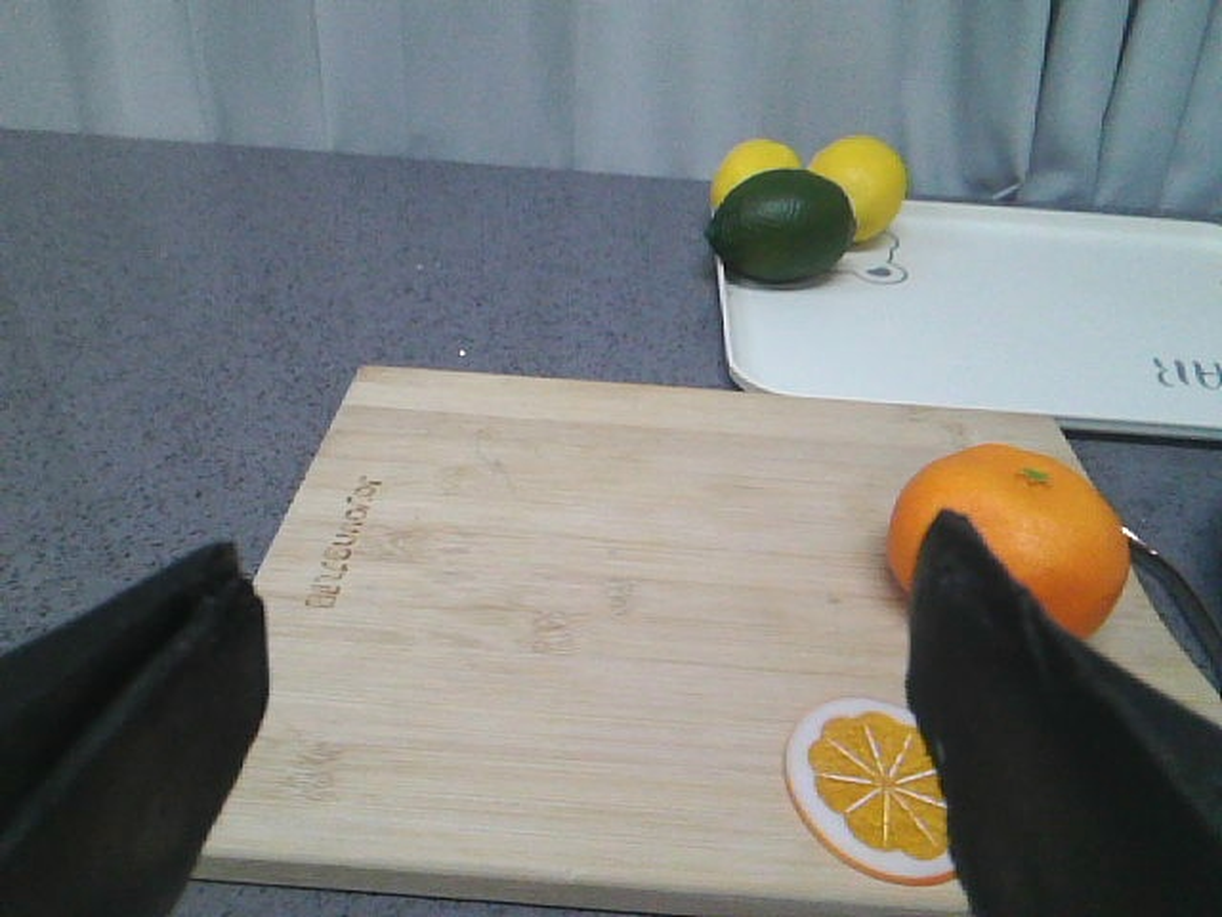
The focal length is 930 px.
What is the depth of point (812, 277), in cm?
58.5
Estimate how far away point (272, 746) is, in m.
0.28
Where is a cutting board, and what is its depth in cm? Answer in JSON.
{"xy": [566, 602], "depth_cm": 32.9}
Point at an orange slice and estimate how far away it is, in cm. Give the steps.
Location: (860, 765)
Opposite edges: (835, 700), (895, 881)
Span in the image = √((895 - 835)² + (881 - 700)²) = 191 px
Actual span ≈ 5.6 cm
Depth = focal length × actual span / span in the image = 930 × 5.6 / 191 = 27.3 cm
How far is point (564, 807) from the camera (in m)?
0.27
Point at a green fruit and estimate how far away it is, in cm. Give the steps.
Location: (783, 228)
Opposite edges: (723, 257), (844, 196)
Span in the image = √((844 - 723)² + (257 - 196)²) = 136 px
Actual span ≈ 7.7 cm
Depth = focal length × actual span / span in the image = 930 × 7.7 / 136 = 52.7 cm
